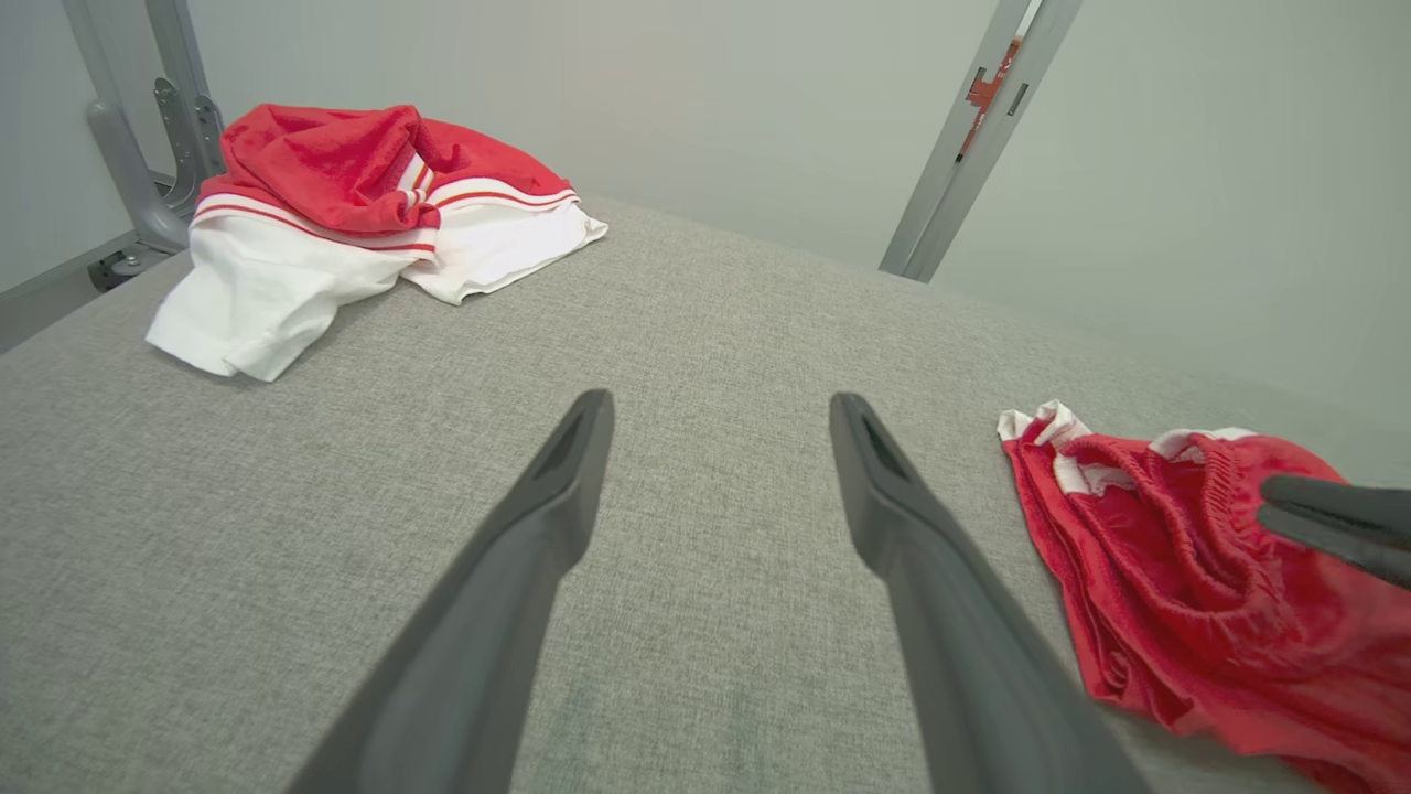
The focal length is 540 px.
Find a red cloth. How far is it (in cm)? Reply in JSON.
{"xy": [349, 169], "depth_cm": 30.6}
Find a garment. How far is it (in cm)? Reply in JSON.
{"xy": [1241, 637], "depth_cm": 17.0}
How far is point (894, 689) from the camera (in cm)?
17.5
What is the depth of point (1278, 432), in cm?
36.2
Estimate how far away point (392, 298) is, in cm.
27.0
